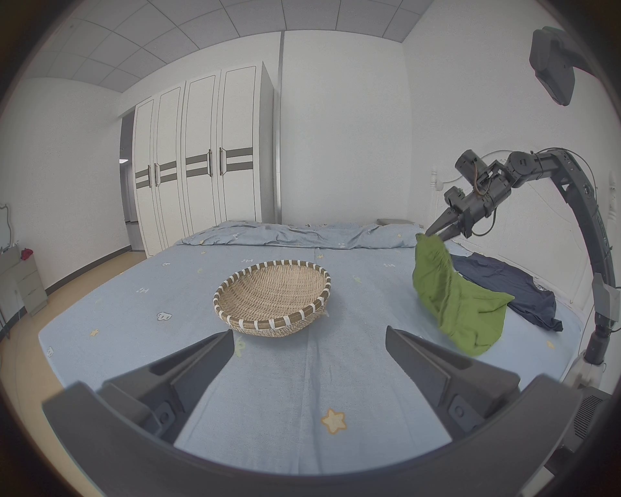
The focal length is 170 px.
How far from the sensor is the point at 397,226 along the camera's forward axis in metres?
1.052

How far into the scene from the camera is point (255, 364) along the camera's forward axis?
9.82 inches

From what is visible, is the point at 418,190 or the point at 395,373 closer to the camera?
the point at 395,373

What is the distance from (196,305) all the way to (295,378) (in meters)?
0.338

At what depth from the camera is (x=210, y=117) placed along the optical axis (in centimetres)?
108.8

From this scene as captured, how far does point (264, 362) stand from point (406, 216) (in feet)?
7.046

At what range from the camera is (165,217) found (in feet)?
4.464

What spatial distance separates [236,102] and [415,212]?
6.804 feet

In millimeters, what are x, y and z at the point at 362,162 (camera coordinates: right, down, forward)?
(572, -966, 1694)

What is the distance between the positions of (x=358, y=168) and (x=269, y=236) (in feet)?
4.514

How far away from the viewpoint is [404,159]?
5.453ft

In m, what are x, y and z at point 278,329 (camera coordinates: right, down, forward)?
(-0.055, 0.137, 0.263)

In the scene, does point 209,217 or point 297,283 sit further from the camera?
point 209,217

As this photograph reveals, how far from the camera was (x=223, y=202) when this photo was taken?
133.6 cm

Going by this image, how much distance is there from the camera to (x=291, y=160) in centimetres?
169.6

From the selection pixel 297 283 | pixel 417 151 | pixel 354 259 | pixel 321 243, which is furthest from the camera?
pixel 417 151

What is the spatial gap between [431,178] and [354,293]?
57.59 inches

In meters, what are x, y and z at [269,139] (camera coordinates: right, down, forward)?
(-0.417, -1.100, 1.476)

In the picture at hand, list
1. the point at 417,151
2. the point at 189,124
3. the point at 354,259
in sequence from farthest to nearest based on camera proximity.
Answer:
1. the point at 417,151
2. the point at 189,124
3. the point at 354,259

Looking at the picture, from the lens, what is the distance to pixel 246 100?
1.056m

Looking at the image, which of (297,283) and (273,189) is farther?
(273,189)

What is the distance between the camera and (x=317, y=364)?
260 mm

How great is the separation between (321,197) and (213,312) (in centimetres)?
166.5
